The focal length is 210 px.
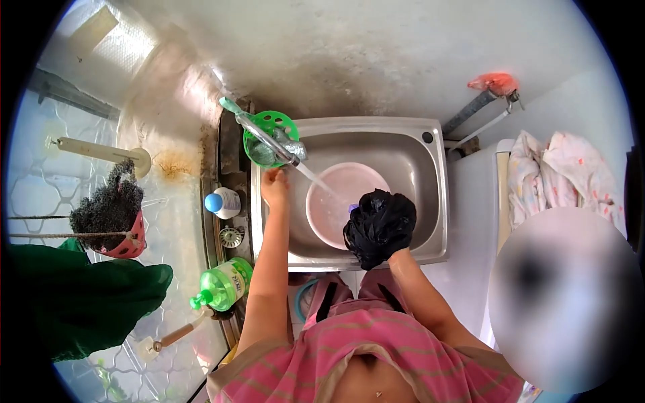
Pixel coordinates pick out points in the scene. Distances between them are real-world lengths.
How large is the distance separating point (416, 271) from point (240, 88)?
755 millimetres

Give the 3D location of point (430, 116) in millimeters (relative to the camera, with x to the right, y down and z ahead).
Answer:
(515, -399, 849)

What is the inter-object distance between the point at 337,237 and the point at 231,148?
0.442 metres

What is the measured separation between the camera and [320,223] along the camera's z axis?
661 mm

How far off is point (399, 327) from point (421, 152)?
58.8cm

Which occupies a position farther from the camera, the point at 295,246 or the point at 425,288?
the point at 295,246

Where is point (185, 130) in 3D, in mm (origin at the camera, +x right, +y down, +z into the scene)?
(-371, -184, 442)

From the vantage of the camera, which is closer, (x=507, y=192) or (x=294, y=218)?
(x=507, y=192)

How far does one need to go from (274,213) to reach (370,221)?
20.7 centimetres

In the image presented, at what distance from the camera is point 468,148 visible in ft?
3.453

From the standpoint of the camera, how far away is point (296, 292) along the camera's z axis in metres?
1.151

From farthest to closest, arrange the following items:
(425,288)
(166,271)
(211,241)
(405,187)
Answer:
(405,187) → (211,241) → (425,288) → (166,271)

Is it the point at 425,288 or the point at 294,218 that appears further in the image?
the point at 294,218

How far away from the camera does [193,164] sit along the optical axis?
20.17 inches

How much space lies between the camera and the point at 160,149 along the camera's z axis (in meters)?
0.368

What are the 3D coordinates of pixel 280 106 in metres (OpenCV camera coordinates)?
(-0.177, -0.376, 0.771)

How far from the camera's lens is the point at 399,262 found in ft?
1.448

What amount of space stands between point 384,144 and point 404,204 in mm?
388

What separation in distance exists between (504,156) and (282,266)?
67.8 centimetres

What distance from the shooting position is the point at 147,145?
325 millimetres

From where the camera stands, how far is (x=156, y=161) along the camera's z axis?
1.172 ft

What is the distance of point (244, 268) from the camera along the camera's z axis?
1.898 feet

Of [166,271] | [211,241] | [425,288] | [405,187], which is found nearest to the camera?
[166,271]
